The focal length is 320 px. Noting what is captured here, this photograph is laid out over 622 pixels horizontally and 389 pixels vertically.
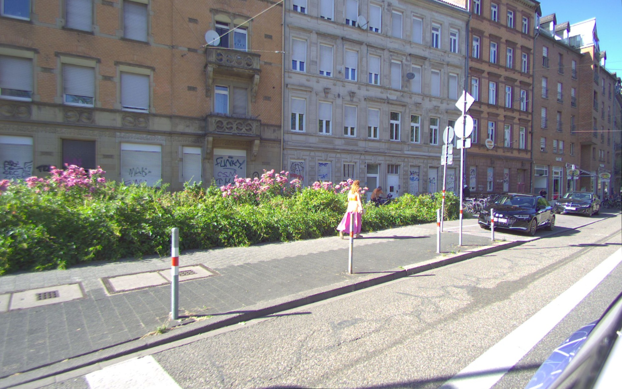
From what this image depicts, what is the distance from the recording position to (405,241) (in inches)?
349

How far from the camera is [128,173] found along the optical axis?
1590 centimetres

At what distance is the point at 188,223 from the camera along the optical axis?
7.57m

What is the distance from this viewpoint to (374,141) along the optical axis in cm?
2158

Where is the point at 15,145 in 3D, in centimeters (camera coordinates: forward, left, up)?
(1412, 1278, 192)

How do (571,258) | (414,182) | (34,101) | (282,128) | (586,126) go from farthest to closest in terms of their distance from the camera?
(586,126) > (414,182) > (282,128) > (34,101) > (571,258)

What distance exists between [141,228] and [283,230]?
350 cm

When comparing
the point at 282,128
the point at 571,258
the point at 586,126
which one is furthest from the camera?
the point at 586,126

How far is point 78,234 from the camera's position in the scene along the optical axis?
6.10 metres

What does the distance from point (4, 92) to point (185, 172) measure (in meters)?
8.20

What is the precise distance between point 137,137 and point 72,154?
2.84 m

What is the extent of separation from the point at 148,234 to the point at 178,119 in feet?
36.8

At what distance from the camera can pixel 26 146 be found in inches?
562

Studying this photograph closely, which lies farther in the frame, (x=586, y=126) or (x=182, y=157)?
(x=586, y=126)

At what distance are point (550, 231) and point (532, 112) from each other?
21.3 meters

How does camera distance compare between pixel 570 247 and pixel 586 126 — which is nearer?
pixel 570 247

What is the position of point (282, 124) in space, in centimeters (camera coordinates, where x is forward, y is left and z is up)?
(1866, 143, 370)

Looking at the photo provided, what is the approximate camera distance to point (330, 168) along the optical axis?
2047cm

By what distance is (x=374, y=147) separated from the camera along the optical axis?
71.0 ft

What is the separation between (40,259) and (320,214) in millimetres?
6880

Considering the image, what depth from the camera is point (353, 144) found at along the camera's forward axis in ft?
68.6

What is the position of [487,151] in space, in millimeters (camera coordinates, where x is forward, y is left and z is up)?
(26185, -14665, 3083)

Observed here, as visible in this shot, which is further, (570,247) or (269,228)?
(570,247)
